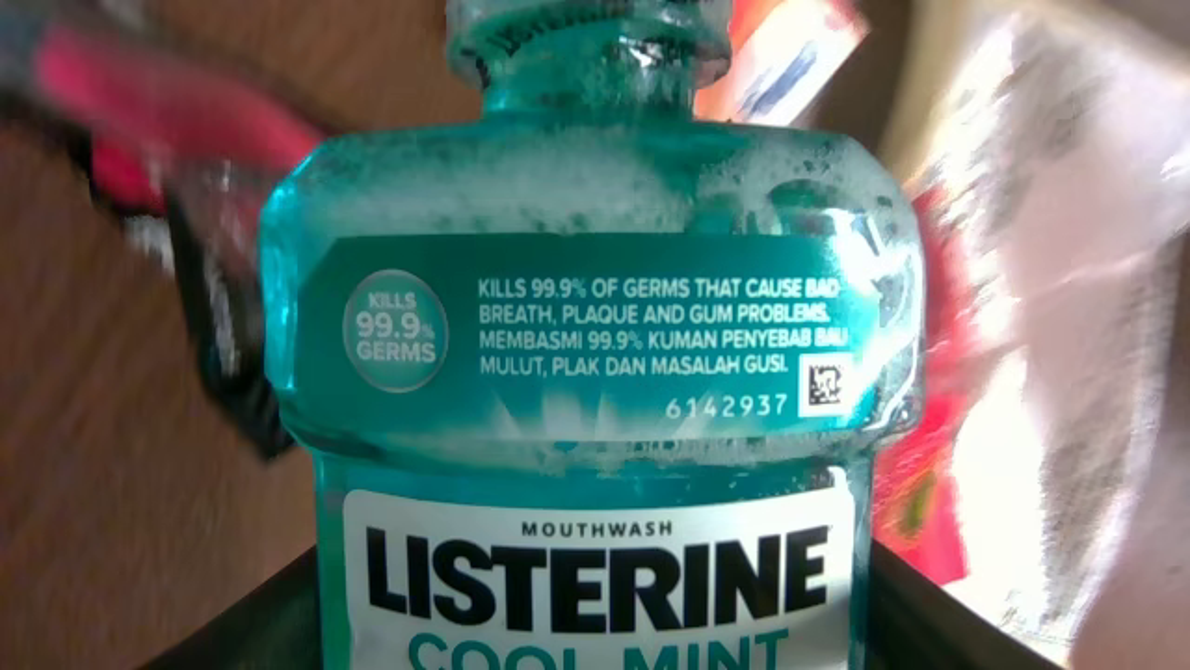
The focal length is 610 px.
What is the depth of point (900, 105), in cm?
18.0
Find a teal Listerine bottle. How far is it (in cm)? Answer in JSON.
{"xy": [592, 285], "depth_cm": 5.8}
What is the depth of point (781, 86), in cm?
15.4
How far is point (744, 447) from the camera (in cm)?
6.0
